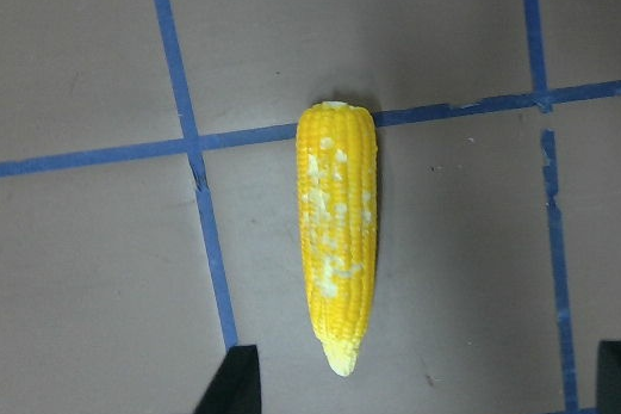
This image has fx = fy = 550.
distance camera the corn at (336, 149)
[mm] 327 mm
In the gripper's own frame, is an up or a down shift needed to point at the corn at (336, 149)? Up
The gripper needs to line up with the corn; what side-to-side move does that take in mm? Left by 40 mm
